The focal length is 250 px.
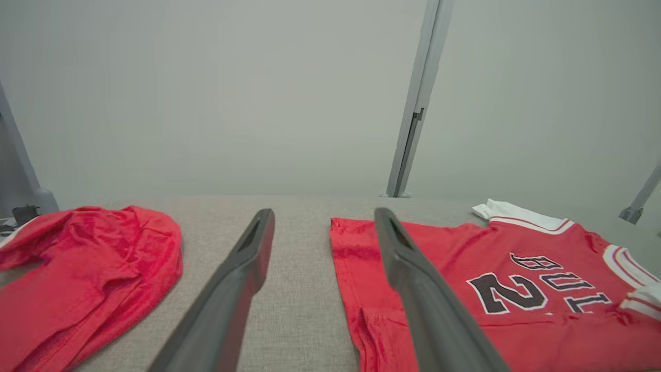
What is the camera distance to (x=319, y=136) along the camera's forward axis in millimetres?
692

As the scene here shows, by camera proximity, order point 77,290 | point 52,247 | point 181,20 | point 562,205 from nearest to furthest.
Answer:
point 77,290 < point 52,247 < point 181,20 < point 562,205

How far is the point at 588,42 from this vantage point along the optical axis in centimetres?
66.7

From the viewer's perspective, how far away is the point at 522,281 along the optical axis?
27.3cm

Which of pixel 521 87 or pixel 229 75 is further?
pixel 521 87

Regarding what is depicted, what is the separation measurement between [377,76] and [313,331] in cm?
62.1

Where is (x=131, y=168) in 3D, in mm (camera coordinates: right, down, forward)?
(-530, -76, 651)

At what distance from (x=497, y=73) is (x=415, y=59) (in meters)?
0.247

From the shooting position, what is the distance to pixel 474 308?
23.9 centimetres

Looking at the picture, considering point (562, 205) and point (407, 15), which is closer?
point (407, 15)

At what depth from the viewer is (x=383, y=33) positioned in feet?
1.978

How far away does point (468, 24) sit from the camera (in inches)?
24.44

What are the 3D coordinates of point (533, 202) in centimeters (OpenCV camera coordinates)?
(73.1, 2.0, 88.8)

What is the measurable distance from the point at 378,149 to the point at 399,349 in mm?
609

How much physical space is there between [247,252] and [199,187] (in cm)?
70.9

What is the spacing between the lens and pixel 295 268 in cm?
28.1

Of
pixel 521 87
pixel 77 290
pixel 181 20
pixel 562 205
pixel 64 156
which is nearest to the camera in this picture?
pixel 77 290

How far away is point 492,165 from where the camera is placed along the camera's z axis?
81.3cm

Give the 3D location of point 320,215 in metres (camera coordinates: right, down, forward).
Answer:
(-0.016, 0.029, 0.394)

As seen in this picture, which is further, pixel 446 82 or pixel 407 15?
pixel 446 82

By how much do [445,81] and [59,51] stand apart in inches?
36.66

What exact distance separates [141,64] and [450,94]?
2.562 ft

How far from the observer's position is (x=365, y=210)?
42.4cm
